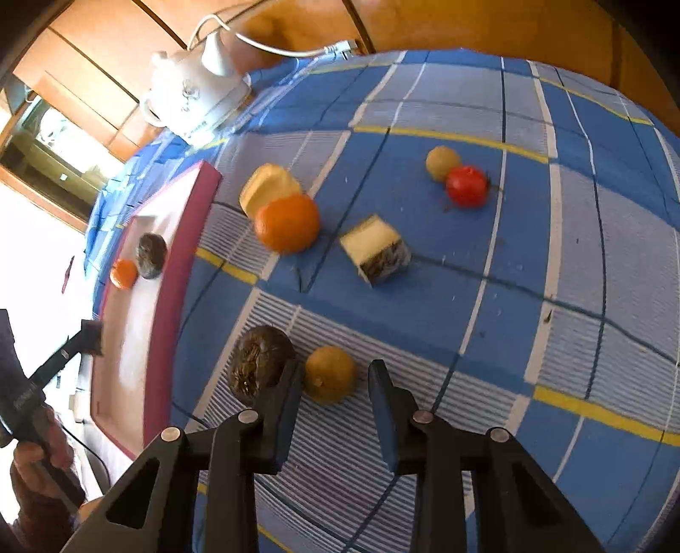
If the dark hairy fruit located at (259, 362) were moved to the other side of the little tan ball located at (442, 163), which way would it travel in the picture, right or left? Right
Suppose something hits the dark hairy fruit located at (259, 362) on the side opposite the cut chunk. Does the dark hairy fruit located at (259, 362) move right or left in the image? Right
